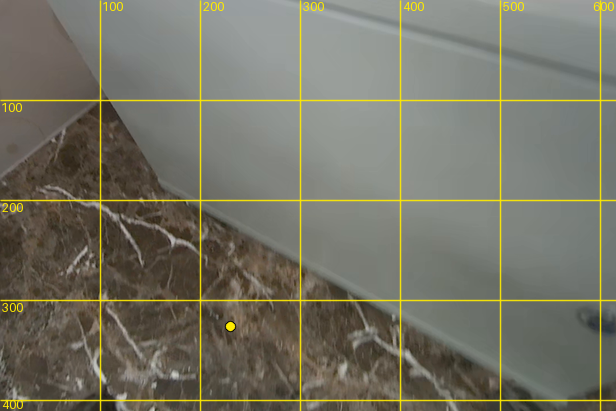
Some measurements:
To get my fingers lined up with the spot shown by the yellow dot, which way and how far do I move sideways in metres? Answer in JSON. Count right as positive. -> {"right_m": -0.080}
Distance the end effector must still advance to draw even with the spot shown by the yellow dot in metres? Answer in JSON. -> {"answer_m": 0.267}
